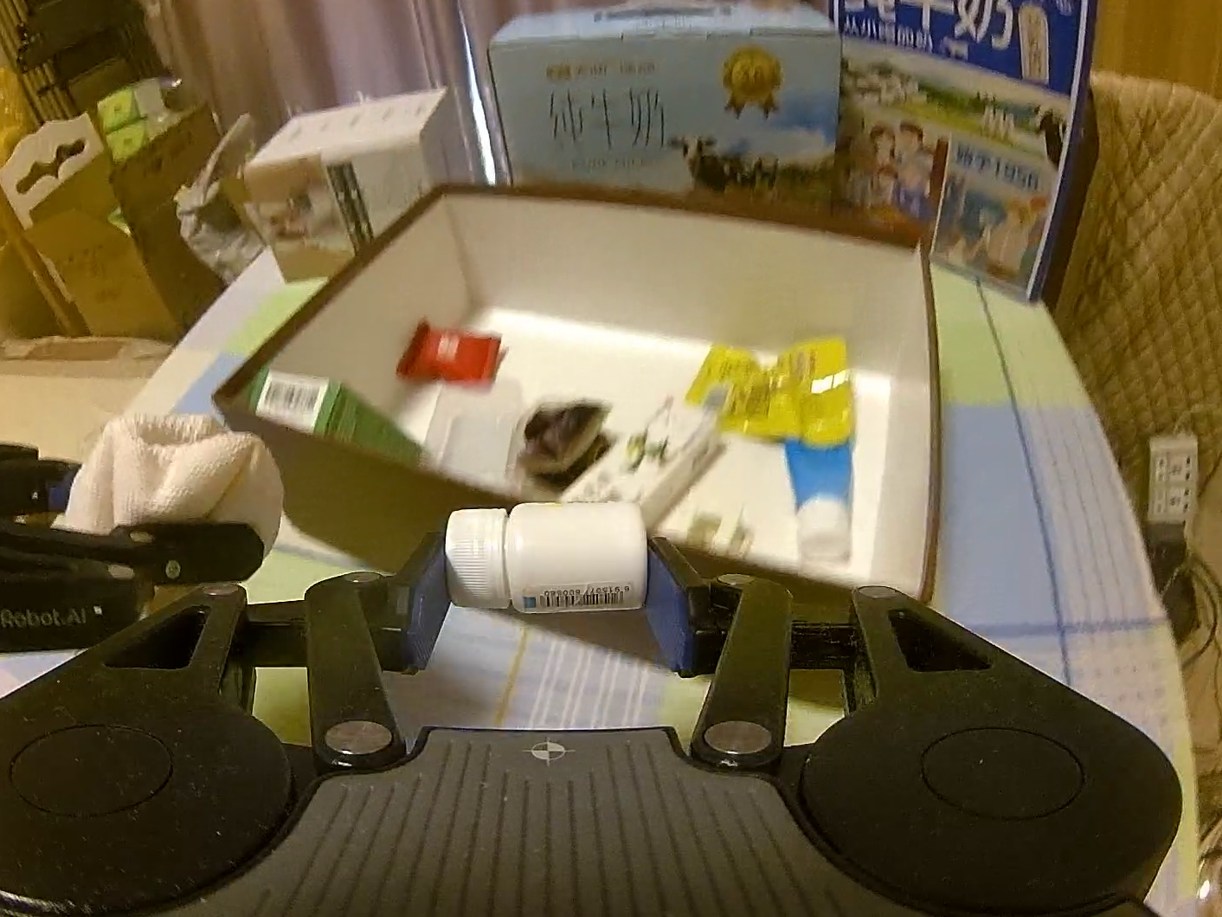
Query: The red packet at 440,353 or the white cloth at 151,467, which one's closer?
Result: The white cloth
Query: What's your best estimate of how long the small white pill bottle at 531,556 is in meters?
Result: Approx. 0.041 m
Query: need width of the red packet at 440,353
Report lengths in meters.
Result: Approx. 0.038 m
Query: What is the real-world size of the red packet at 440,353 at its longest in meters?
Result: Approx. 0.068 m
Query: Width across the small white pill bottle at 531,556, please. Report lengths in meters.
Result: Approx. 0.023 m
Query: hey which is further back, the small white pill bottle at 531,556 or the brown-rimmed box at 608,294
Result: The brown-rimmed box
